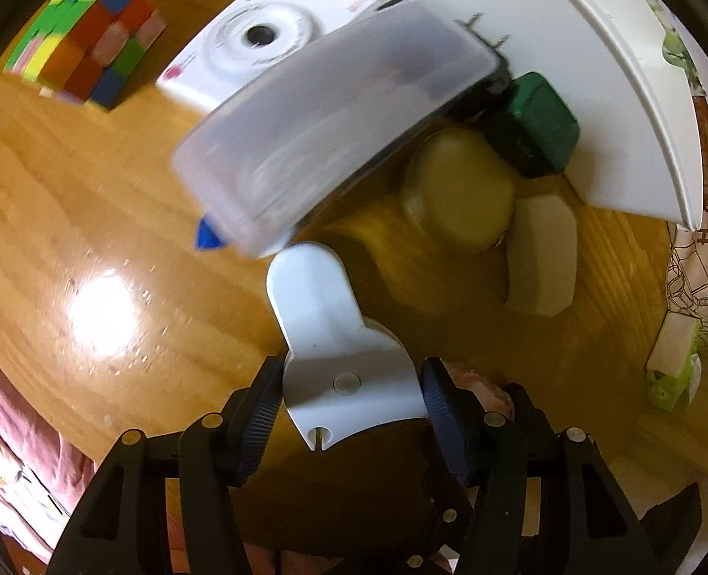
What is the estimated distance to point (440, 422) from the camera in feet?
0.281

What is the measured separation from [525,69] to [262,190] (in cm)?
12.3

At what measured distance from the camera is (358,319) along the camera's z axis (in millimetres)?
102

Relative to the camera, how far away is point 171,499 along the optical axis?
12.3 cm

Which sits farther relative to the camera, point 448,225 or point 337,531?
point 337,531

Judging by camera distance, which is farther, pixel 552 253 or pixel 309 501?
pixel 309 501

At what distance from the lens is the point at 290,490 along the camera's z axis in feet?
0.449

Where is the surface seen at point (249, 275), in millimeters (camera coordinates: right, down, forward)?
(-42, -5, 112)

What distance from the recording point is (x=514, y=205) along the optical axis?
11.4 centimetres

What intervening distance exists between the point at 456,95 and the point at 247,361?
12.3 cm

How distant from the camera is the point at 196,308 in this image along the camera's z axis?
0.109m

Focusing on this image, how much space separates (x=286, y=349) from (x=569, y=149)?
0.148 meters

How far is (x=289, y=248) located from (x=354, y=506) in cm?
16.4

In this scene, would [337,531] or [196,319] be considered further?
[337,531]

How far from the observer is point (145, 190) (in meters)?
0.094

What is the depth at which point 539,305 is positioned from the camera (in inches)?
4.58

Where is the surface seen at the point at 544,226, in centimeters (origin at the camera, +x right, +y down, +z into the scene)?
(8.5, -2.7, 10.9)
